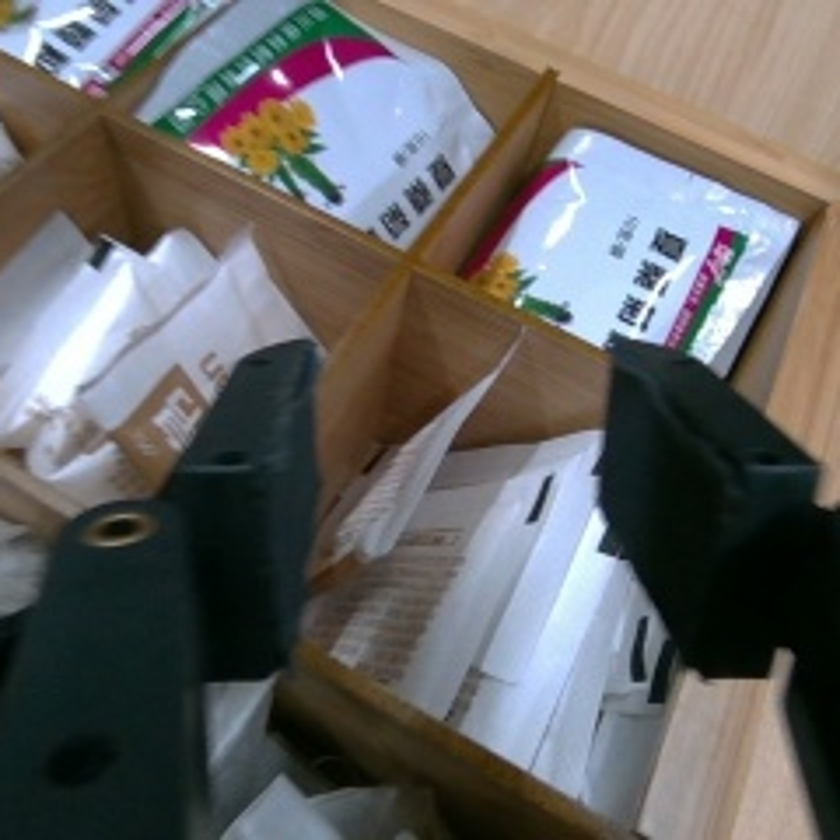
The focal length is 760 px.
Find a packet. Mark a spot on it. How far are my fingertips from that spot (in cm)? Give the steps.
Where the fingertips would meet: at (478, 463), depth ~ 11.2 cm
Packet: at (635, 253), depth ~ 16.5 cm
Forward = object depth - fingertip depth = 16.5 - 11.2 = 5.3 cm
Right of the fingertips ~ 3.9 cm
Down from the fingertips ~ -4.3 cm
Distance = sqrt(forward**2 + right**2 + down**2) = sqrt(5.3**2 + 3.9**2 + (-4.3)**2) = 7.9 cm
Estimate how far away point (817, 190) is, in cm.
16.6
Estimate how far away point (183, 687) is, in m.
0.06
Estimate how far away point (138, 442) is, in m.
0.13
